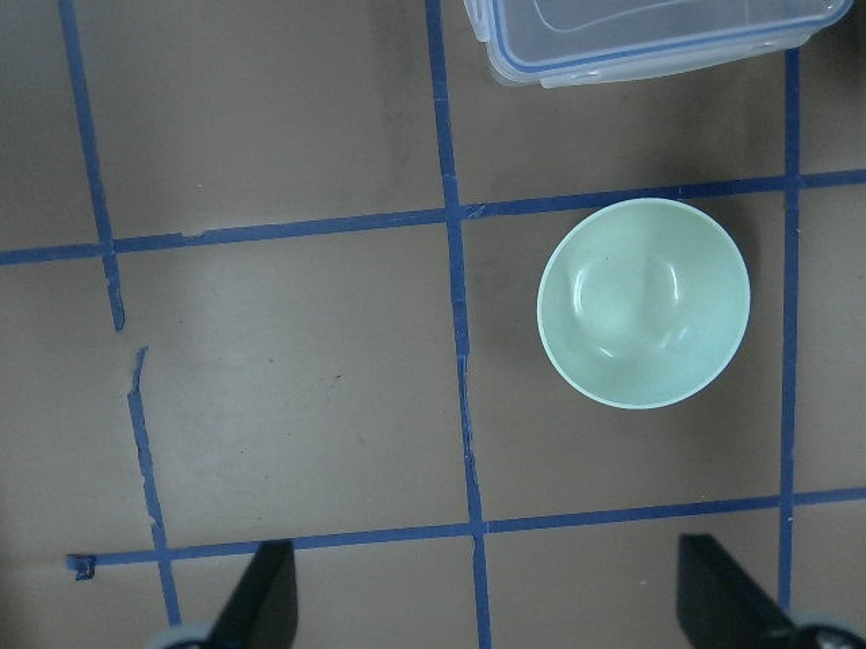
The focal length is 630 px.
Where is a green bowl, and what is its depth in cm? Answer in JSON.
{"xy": [644, 287], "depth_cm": 44.7}
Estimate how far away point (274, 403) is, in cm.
46.7
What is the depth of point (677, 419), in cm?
47.1
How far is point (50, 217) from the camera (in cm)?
44.1
